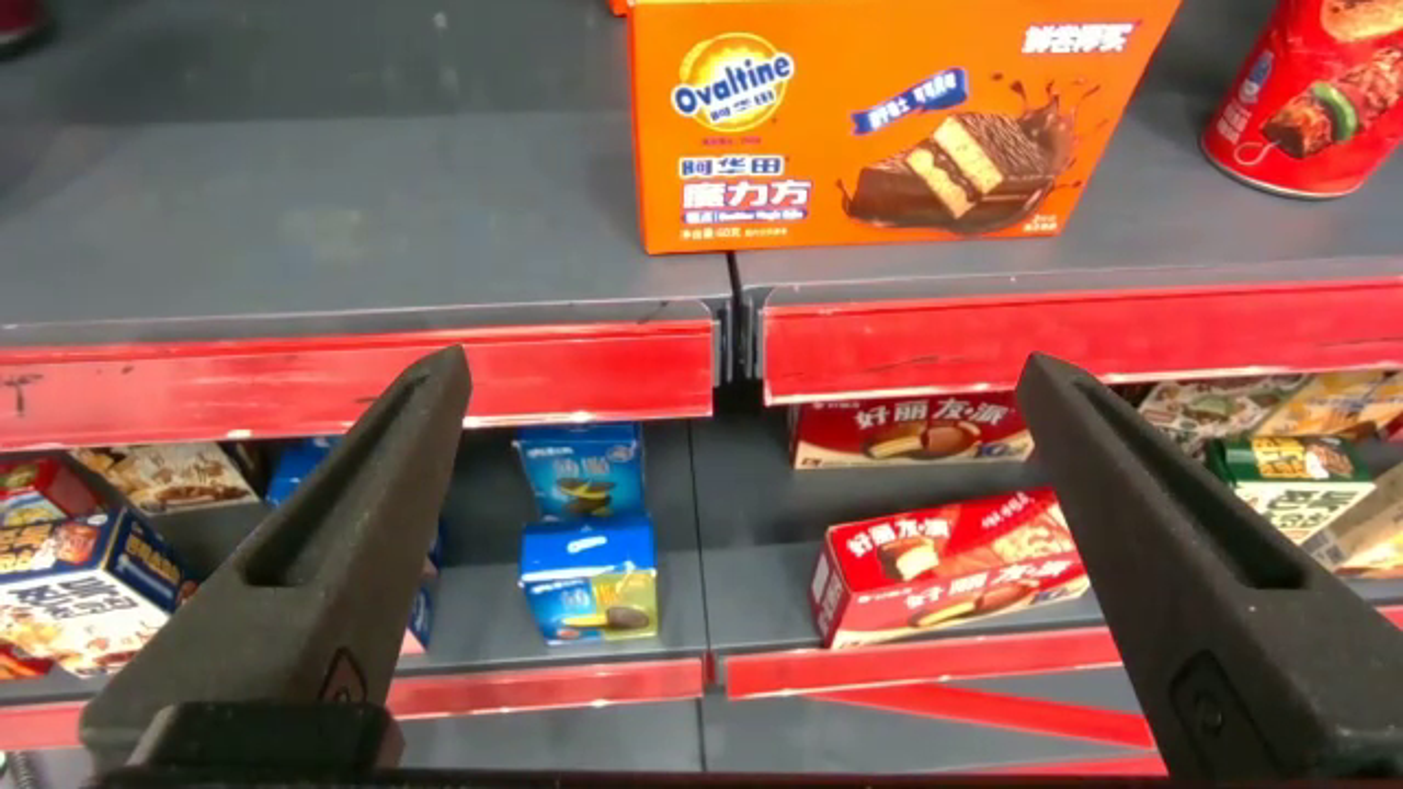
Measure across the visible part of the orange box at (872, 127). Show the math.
Real size ≈ 17.5 cm
Endpoints: (634, 127), (1114, 127)
Size in pixels = 1114 − 634 = 480 px
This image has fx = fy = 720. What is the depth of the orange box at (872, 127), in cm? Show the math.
Depth = focal length × real size / size in pixels = 720 × 17.5 / 480 = 26.2 cm
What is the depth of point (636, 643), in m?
0.560
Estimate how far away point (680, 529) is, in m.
0.623
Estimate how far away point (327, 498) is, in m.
0.087
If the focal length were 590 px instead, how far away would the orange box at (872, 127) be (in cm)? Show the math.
Depth = focal length × real size / size in pixels = 590 × 17.5 / 480 = 21.5 cm
